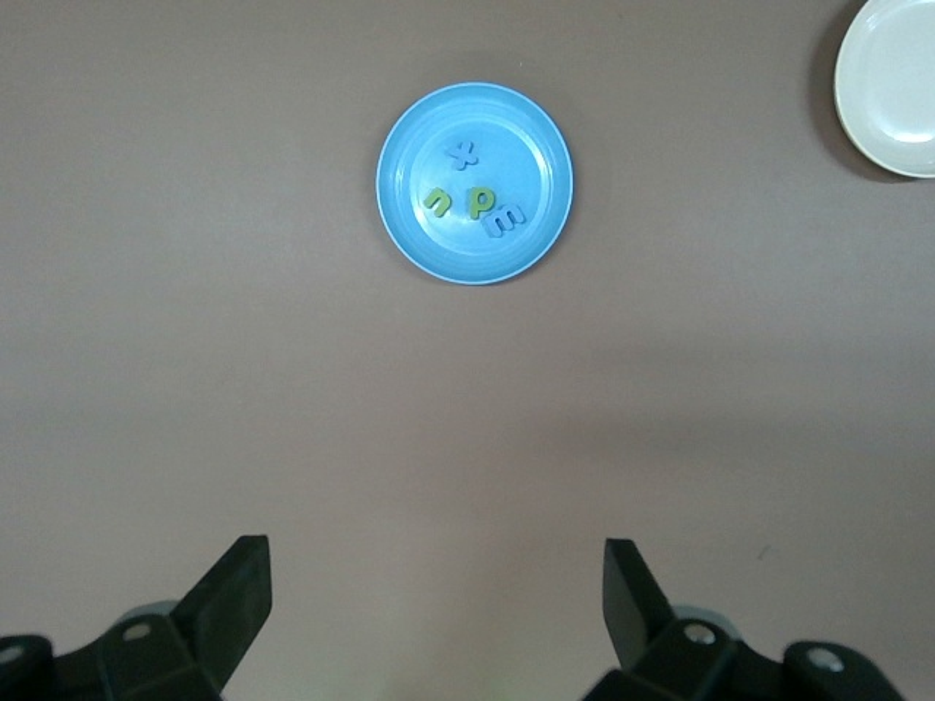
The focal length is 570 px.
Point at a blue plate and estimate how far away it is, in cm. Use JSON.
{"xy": [475, 161], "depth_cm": 58.4}
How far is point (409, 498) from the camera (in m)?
0.645
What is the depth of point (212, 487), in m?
0.649
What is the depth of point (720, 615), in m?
0.655
